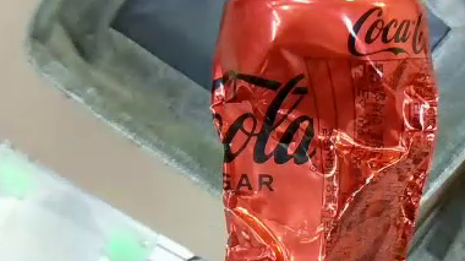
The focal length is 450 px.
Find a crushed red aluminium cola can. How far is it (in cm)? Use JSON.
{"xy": [323, 179], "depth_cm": 9.8}
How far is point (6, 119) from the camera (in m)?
0.32
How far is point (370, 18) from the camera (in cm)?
9.0
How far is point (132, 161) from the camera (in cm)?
35.4
